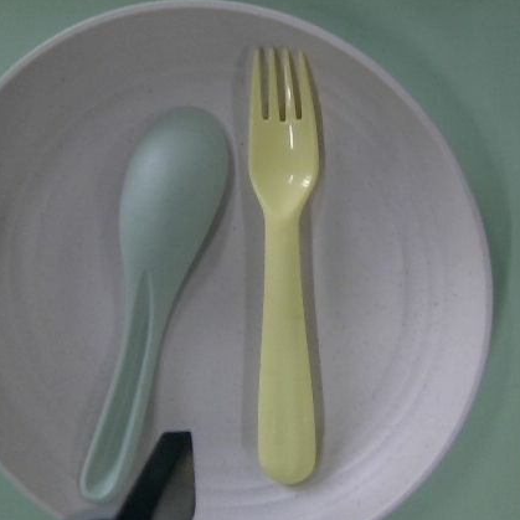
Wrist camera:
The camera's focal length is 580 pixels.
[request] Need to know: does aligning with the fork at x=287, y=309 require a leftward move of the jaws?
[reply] yes
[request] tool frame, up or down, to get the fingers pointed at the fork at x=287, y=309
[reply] In the tool frame, pointing straight at the fork at x=287, y=309 requires the gripper to move up.
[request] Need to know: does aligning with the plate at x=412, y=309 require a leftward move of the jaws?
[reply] no
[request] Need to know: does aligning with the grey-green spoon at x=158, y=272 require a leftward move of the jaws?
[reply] yes
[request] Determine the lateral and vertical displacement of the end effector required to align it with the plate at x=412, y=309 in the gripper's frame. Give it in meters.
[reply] In the gripper frame, pointing the fingers straight at the plate at x=412, y=309 calls for a shift of 0.024m right and 0.024m up.
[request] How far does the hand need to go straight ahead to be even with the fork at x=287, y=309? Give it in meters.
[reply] Projected onto the approach axis, the distance from the fingertips to the fork at x=287, y=309 comes to 0.055m.
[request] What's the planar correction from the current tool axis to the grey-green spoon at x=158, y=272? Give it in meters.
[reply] The in-plane displacement from the gripper axis to the grey-green spoon at x=158, y=272 amounts to 0.070m left and 0.039m up.
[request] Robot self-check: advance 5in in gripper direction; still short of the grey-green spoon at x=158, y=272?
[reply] no
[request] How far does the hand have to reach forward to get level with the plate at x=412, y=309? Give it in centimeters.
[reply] In the gripper's forward direction, the gap from the tips to the plate at x=412, y=309 measures 6.1cm.
